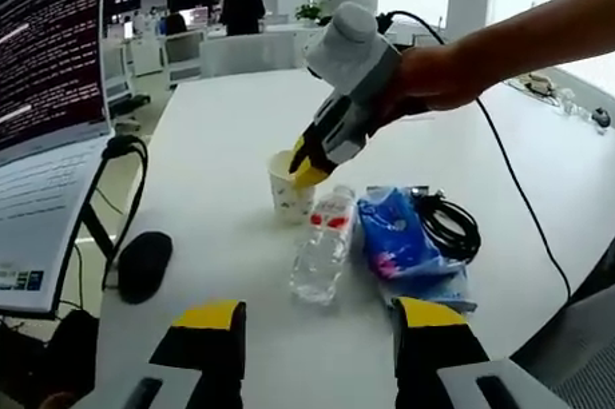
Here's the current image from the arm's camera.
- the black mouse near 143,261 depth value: 27.5 cm
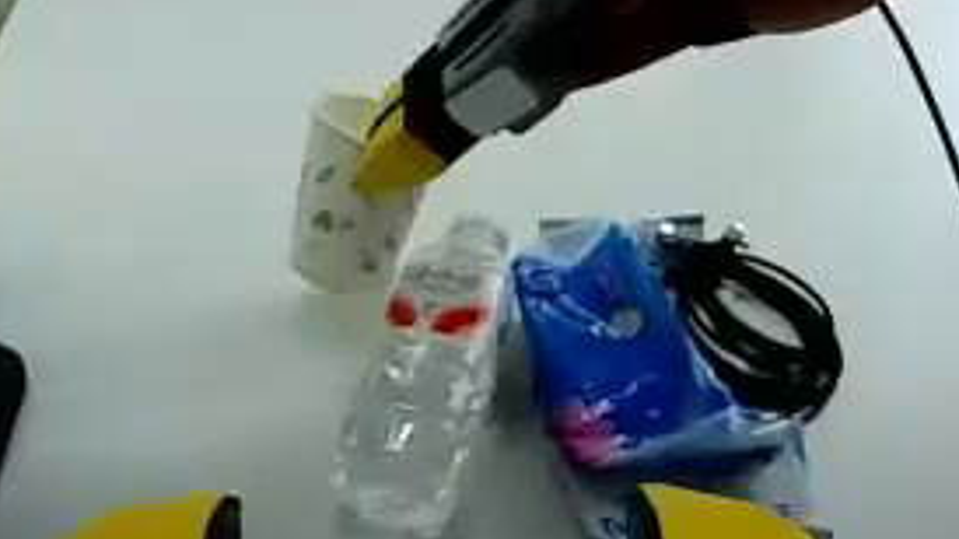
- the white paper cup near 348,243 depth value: 33.7 cm
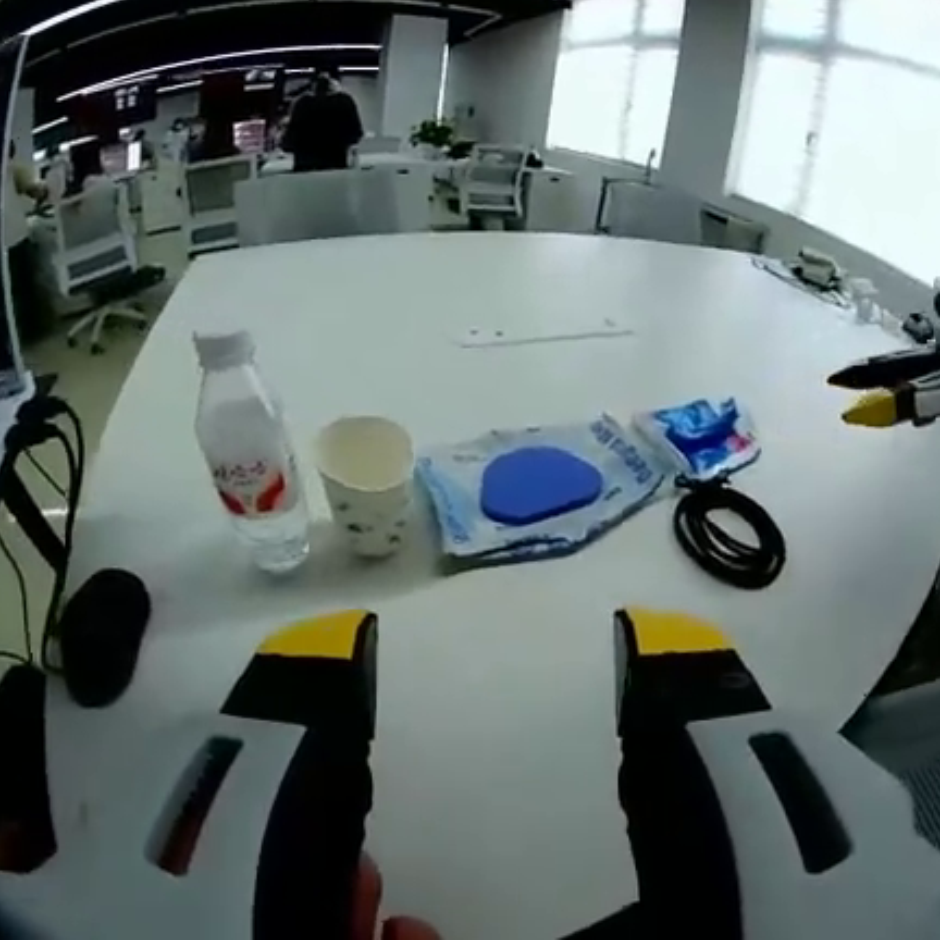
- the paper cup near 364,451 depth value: 31.0 cm
